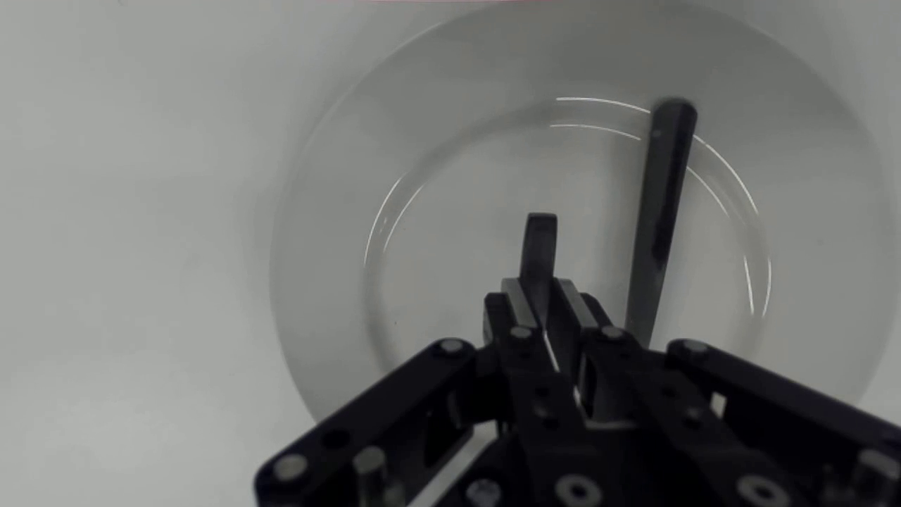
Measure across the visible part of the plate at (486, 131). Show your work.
Actual span ≈ 24.3 cm
Edge pixels: (280, 214), (892, 195)
Apparent span = √((892 - 280)² + (214 - 195)²) = 612 px
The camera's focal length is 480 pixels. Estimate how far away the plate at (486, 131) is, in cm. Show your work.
Depth = focal length · actual span / apparent span = 480 · 24.3 / 612 = 19.1 cm
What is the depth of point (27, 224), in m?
0.25
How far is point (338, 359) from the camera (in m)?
0.24
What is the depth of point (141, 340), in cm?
26.6
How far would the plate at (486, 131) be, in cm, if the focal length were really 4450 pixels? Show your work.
Depth = focal length · actual span / apparent span = 4450 · 24.3 / 612 = 176.7 cm
